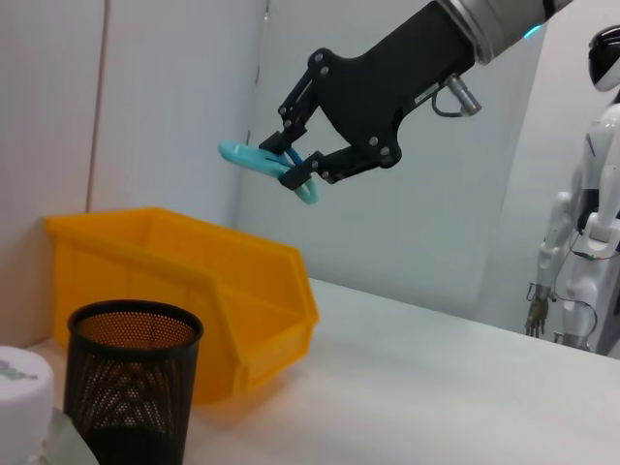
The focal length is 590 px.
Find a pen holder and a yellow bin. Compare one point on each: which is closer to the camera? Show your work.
Pen holder: pixel (134, 378), depth ~ 34.3 cm
Yellow bin: pixel (184, 290), depth ~ 46.2 cm
Depths: 34.3 < 46.2
Closer: pen holder
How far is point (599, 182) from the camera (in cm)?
191.5
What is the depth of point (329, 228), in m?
0.921
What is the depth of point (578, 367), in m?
0.732
